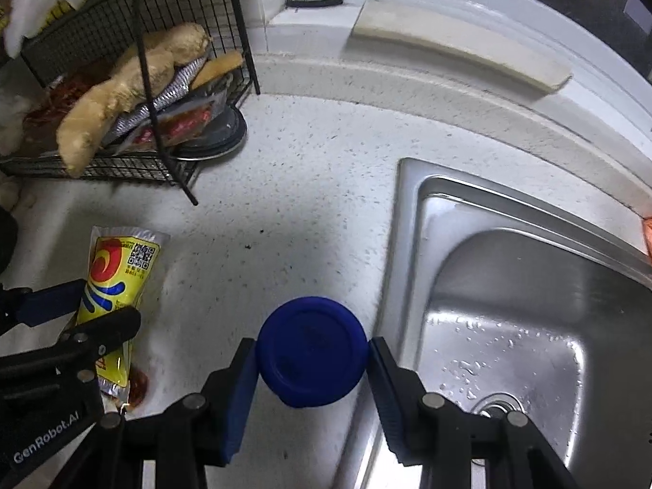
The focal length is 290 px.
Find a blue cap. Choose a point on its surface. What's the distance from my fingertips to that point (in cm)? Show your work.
Where the fingertips would meet: at (315, 350), depth ≈ 12.9 cm
Blue cap: at (312, 350), depth ≈ 10.4 cm
Forward = object depth − fingertip depth = 10.4 − 12.9 = -2.5 cm
Right of the fingertips ≈ -0.1 cm
Down from the fingertips ≈ -0.8 cm
Total distance = √(forward² + right² + down²) = √((-2.5)² + (-0.1)² + (-0.8)²) = 2.6 cm
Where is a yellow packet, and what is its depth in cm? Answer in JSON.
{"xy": [123, 255], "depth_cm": 12.9}
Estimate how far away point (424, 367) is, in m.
0.327
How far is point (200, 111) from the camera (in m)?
0.158
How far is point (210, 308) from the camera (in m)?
0.171
